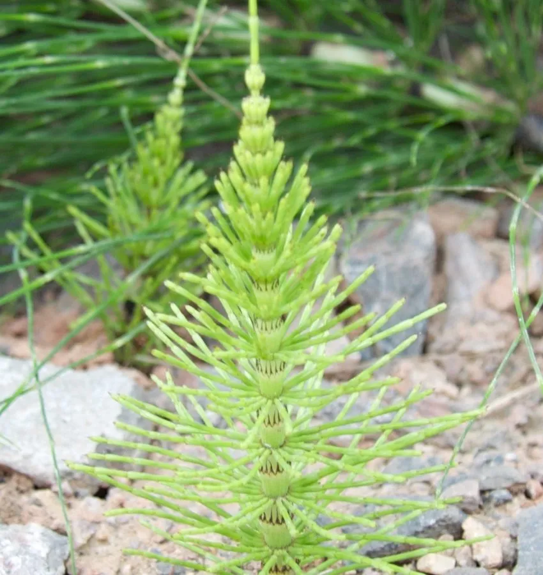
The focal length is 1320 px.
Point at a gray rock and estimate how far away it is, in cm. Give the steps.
Pixel: (394, 271)
Opposite edges: (390, 213), (403, 354)
Apparent size = sqrt((403 - 390)^2 + (354 - 213)^2) = 142 px
Real size: about 7.2 cm
Distance = focal length * real size / apparent size = 1320 * 7.2 / 142 = 66.9 cm
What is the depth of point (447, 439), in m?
0.58
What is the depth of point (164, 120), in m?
0.62
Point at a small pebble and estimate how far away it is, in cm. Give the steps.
Pixel: (483, 548)
Opposite edges: (467, 519), (497, 567)
Apparent size = sqrt((497 - 467)^2 + (567 - 519)^2) = 57 px
Real size: about 2.2 cm
Distance = focal length * real size / apparent size = 1320 * 2.2 / 57 = 50.9 cm
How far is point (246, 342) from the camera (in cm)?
45.2
